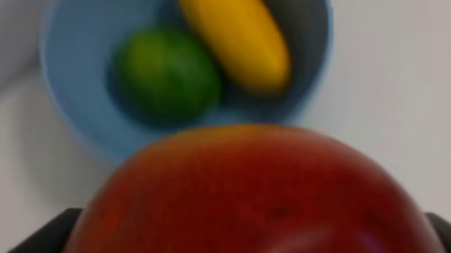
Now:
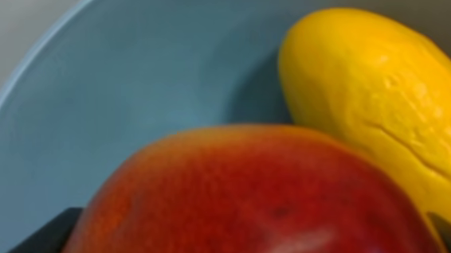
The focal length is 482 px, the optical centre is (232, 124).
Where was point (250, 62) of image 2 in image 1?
[152, 7]
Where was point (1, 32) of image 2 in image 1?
out of view
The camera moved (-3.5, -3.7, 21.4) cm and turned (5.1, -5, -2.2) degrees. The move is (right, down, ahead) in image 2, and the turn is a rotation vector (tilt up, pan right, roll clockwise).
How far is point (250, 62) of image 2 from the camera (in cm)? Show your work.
In image 1: (152, 7)
Lens distortion: small
With the camera's turn undone = (152, 7) rotated by (-5.1, 5, 2.2) degrees = (199, 50)
Disparity in x = 199 - 250 = -51 px
Pixels from centre = 199 - 232 = -33 px
Depth = (focal length × move right - pixels from centre × move ahead) / disparity = (482 × (-3.5) - (-33) × 21.4) / (-51) = (-1687 - (-706.2)) / (-51) = -980.8 / (-51) = 19.2 cm
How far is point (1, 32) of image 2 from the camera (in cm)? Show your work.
In image 1: out of view, so can't triangulate
Depth by eye ≈ 19.2 cm
